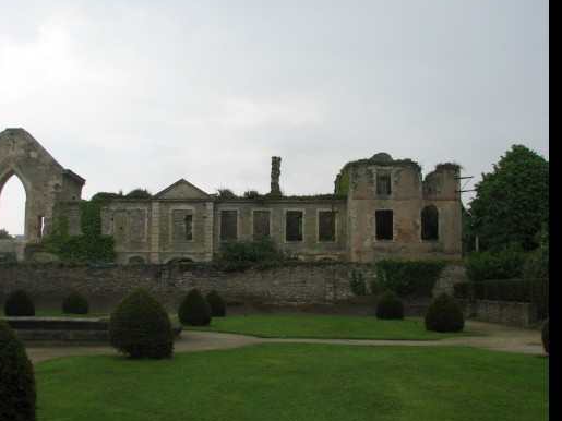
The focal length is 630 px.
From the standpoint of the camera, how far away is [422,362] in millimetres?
12226

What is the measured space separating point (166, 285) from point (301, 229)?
37.6ft

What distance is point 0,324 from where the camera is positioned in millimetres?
5239

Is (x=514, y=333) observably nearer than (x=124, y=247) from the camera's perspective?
Yes

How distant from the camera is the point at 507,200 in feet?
132

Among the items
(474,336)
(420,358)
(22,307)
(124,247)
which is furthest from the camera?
(124,247)

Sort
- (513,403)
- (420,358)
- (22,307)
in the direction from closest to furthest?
1. (513,403)
2. (420,358)
3. (22,307)

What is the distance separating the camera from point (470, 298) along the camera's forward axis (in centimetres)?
2878

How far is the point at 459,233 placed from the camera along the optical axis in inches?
1539

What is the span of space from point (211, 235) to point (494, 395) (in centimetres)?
3032

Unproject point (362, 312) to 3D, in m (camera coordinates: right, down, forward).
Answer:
(3.79, 4.76, 30.20)

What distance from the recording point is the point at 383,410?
26.5 ft

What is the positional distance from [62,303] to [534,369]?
871 inches

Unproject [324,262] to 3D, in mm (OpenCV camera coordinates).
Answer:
(2173, 2609, 32352)

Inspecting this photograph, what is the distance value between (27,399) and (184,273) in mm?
26533

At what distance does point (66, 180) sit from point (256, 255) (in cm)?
1392

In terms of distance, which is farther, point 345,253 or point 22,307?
point 345,253

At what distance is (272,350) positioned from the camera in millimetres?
14087

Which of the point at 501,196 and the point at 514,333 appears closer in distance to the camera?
the point at 514,333

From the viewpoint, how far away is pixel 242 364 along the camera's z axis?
38.5 ft

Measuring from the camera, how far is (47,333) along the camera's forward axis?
1486 cm

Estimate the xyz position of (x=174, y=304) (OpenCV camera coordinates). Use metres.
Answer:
(-5.11, 4.52, 30.02)

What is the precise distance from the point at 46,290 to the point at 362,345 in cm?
2069
